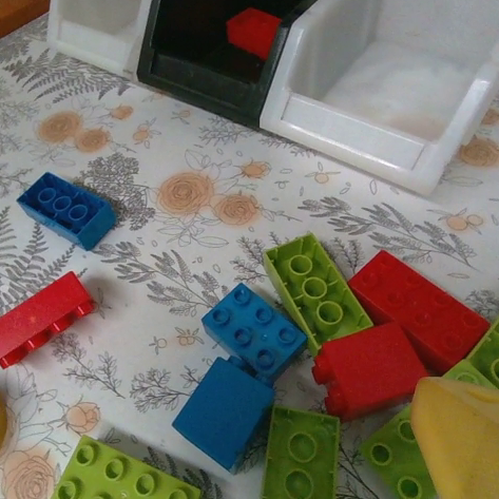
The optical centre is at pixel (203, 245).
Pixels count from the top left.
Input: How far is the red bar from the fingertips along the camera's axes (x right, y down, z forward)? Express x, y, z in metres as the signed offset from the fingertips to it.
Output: (-0.095, 0.005, 0.132)
